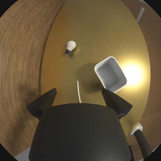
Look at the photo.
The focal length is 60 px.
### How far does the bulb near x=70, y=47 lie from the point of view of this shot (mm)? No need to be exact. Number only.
258

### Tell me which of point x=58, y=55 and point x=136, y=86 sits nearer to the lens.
point x=136, y=86

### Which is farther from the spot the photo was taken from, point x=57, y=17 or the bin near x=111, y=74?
point x=57, y=17

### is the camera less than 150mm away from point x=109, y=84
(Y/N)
N

